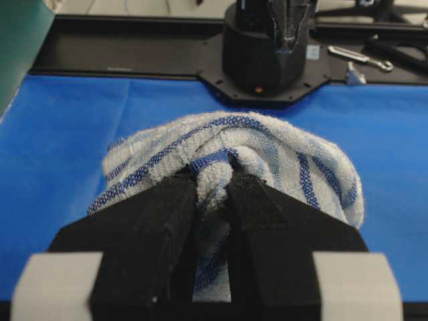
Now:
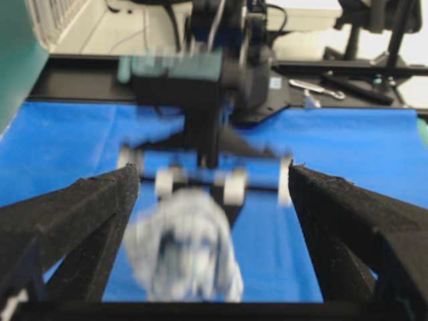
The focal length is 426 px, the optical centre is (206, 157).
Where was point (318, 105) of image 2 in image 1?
[363, 81]
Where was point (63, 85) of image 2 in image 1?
[71, 53]
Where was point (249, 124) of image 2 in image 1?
[282, 104]
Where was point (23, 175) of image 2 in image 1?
[25, 168]
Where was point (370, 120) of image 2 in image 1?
[424, 99]
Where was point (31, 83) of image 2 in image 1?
[35, 51]
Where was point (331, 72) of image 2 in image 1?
[377, 36]
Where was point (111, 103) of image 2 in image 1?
[124, 78]
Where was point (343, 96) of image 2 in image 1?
[391, 67]
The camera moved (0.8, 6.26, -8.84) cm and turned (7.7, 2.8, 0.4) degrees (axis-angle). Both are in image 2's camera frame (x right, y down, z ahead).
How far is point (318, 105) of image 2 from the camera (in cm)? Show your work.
Match in image 1: (363, 81)
Lens distortion: small
Corrected for the turn = (363, 81) rotated by (-7.7, -2.8, -0.4) degrees = (337, 139)
Parallax in y = 139 - 105 = 34 px
Pixels from centre = 139 - 157 = -18 px
Depth = (focal length * move down - pixels from centre * move ahead) / parallax = (426 * 6.26 - (-18) * (-8.84)) / 34 = (2666.76 - 159.12) / 34 = 2507.64 / 34 = 73.8 cm
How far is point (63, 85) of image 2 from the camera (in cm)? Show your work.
Match in image 1: (71, 53)
Lens distortion: small
Corrected for the turn = (71, 53) rotated by (-7.7, -2.8, -0.4) degrees = (51, 112)
Parallax in y = 112 - 85 = 27 px
Pixels from centre = 112 - 157 = -45 px
Depth = (focal length * move down - pixels from centre * move ahead) / parallax = (426 * 6.26 - (-45) * (-8.84)) / 27 = (2666.76 - 397.8) / 27 = 2268.96 / 27 = 84.0 cm
